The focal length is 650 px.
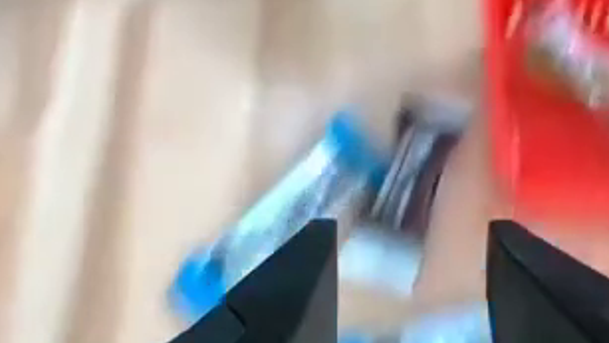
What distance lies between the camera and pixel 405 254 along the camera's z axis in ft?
0.803

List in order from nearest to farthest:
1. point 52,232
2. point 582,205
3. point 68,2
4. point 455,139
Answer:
point 582,205, point 455,139, point 52,232, point 68,2

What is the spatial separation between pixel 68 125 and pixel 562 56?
21.5 centimetres

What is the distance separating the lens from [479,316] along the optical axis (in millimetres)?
228

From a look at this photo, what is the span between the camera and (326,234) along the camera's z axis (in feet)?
0.325

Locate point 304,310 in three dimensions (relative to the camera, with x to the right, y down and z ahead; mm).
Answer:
(0, 16, 75)

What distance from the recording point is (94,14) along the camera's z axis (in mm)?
328

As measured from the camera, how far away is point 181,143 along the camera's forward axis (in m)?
0.287

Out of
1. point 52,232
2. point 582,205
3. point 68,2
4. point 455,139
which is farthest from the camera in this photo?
point 68,2

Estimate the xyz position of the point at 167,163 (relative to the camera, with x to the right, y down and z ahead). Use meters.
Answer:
(-0.058, -0.004, 0.283)

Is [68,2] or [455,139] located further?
[68,2]

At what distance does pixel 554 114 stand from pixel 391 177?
74 mm

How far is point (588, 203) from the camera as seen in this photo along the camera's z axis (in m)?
0.232

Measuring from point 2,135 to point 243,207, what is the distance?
0.391ft

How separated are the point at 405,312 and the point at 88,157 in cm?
15.2

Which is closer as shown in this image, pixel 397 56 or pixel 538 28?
pixel 538 28

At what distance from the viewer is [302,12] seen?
309 mm

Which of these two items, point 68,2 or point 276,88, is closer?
point 276,88

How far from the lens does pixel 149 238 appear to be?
26.9cm

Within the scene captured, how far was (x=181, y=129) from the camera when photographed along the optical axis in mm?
290

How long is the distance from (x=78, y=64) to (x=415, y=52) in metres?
0.159

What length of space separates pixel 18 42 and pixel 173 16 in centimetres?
7.7

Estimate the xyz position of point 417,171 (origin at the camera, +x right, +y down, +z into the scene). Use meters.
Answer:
(0.044, 0.000, 0.250)
